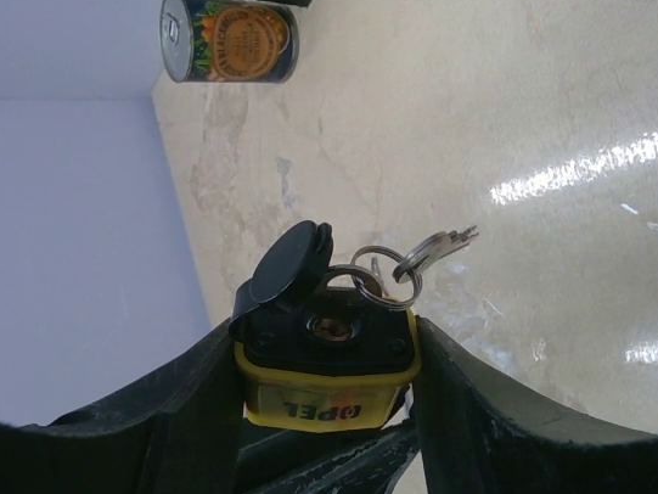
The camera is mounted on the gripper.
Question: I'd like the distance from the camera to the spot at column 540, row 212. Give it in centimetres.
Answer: 29.8 centimetres.

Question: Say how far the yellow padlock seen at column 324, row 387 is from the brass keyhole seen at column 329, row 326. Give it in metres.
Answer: 0.017 metres.

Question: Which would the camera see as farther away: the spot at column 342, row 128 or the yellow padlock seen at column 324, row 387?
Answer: The spot at column 342, row 128.

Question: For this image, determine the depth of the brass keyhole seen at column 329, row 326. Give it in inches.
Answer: 5.2 inches.

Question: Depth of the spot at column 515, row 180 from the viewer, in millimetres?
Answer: 308 millimetres.

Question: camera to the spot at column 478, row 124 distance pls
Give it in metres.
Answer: 0.323 metres.

